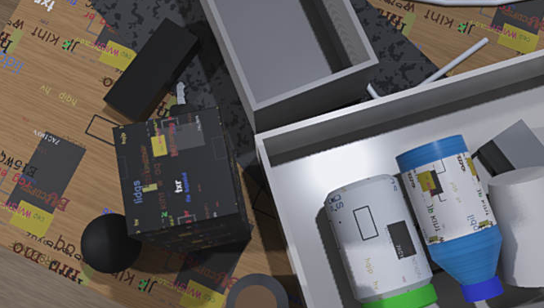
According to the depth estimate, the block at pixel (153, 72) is fifty-four centimetres from the camera.
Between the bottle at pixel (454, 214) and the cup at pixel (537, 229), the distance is six centimetres.
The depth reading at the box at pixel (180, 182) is thirty-five centimetres.
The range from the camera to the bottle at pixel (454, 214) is forty-four centimetres.
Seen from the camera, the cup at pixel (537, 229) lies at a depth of forty-four centimetres.
